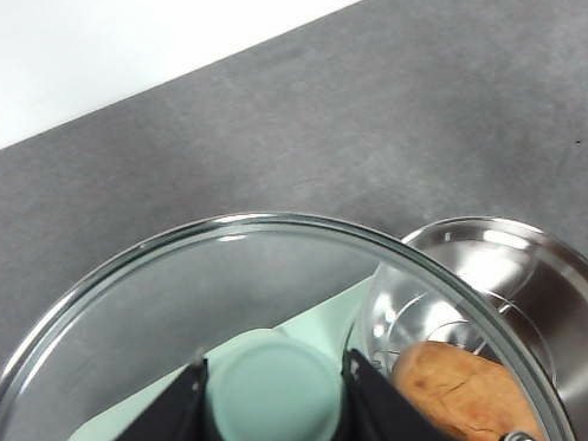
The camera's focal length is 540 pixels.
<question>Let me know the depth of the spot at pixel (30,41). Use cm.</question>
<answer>46.5 centimetres</answer>
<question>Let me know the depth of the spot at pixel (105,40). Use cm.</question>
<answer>50.6 centimetres</answer>
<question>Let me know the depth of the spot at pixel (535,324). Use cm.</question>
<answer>34.1 centimetres</answer>
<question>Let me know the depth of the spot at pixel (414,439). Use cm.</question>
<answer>8.3 centimetres</answer>
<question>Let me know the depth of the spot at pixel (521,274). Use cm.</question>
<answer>34.9 centimetres</answer>
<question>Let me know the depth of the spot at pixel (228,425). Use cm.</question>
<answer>10.0 centimetres</answer>
